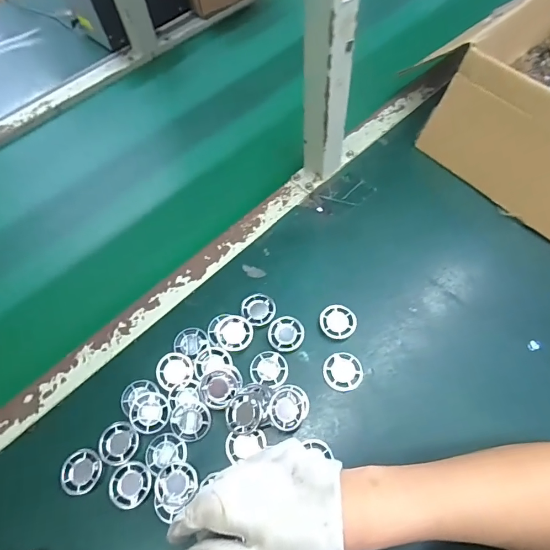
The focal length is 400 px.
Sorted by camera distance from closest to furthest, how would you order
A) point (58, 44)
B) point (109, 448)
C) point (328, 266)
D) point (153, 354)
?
point (109, 448) < point (153, 354) < point (328, 266) < point (58, 44)

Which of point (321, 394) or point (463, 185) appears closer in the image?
point (321, 394)

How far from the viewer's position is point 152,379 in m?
0.426

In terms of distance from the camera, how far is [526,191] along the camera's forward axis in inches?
19.50

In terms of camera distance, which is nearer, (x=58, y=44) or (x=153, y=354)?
(x=153, y=354)

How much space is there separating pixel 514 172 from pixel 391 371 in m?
0.296

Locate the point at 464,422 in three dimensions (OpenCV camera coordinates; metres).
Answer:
(0.193, 0.150, 0.409)

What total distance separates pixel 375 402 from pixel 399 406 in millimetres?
25

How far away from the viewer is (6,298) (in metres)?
0.525

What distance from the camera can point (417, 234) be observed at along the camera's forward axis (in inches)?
20.24

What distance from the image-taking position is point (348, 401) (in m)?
0.412

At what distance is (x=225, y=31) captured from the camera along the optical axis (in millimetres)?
763

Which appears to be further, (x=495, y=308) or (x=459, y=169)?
(x=459, y=169)

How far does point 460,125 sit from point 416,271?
20.4cm

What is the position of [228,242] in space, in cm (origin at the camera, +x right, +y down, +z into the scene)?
(-6.0, -4.2, 52.0)

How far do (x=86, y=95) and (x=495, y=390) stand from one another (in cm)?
75.8

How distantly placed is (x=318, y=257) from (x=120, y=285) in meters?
0.259

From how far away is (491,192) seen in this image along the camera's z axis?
0.528 m

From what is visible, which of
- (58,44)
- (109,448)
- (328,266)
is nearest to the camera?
(109,448)

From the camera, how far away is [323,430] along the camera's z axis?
40.3 centimetres

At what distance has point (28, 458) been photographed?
0.406 metres

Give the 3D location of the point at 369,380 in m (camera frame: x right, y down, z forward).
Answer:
(0.099, 0.111, 0.423)

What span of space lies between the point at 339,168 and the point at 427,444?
365 millimetres
